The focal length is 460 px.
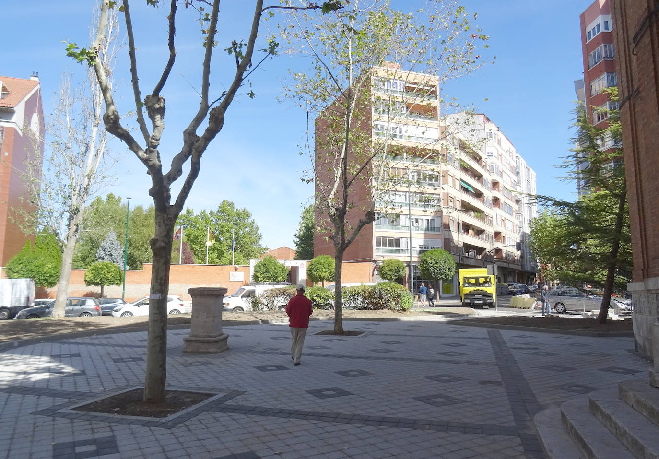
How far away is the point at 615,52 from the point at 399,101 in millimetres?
7510

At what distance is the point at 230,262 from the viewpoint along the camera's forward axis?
65500 millimetres

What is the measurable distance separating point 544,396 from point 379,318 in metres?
14.2

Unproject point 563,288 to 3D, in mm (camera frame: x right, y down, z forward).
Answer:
(16598, 4154, 32750)

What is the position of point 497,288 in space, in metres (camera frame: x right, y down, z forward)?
(20.64, 7.19, 56.66)

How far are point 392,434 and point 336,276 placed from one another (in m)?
9.99

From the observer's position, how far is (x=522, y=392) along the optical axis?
683cm

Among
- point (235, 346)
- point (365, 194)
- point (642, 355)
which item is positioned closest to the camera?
point (642, 355)

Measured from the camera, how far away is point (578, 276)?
17.1 meters

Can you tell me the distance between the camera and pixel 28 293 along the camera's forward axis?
29391 mm

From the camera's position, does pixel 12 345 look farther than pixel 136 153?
Yes

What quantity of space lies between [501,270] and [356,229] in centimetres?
6907

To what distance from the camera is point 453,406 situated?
19.8 ft

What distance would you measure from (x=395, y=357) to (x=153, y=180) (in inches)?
257

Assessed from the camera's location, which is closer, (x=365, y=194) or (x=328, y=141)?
(x=328, y=141)

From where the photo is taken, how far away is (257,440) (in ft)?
15.2

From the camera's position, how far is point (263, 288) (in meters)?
29.9

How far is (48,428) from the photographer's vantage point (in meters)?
4.98

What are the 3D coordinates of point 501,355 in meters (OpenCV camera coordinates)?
(3.94, 2.88, 10.57)

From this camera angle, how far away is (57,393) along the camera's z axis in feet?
21.7

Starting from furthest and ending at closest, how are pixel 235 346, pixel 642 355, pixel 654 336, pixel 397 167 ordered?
pixel 397 167 > pixel 235 346 > pixel 642 355 > pixel 654 336

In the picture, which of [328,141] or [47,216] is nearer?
[328,141]

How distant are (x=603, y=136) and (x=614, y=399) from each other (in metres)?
14.2
